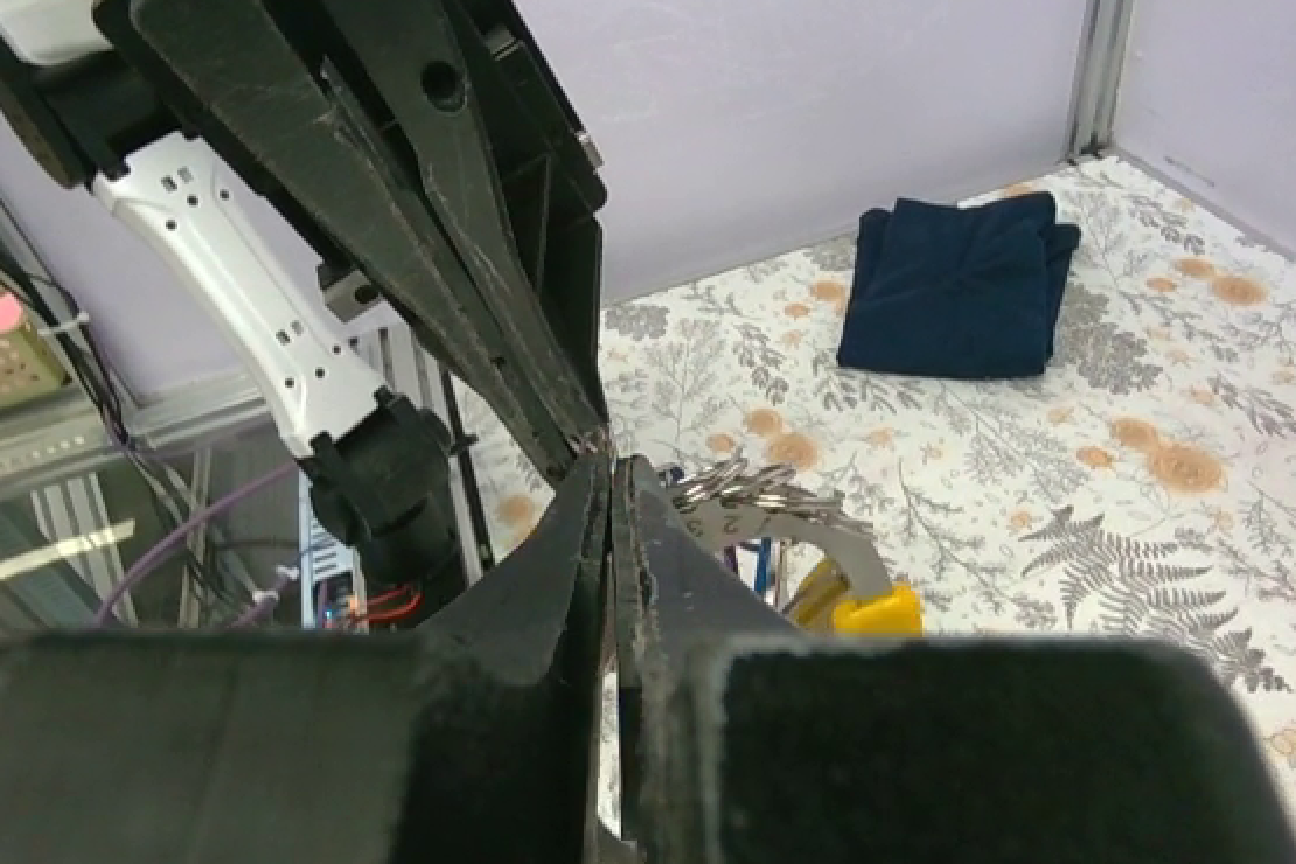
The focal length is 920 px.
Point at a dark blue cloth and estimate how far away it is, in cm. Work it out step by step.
Pixel: (956, 290)
Endpoints: (853, 286), (1065, 286)
Size in pixels = 1065 - 853 = 212 px
True size: about 17.3 cm
Distance = focal length * true size / size in pixels = 920 * 17.3 / 212 = 75.1 cm
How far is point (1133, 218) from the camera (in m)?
0.84
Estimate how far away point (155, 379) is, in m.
0.86
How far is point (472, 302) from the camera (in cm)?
17.7
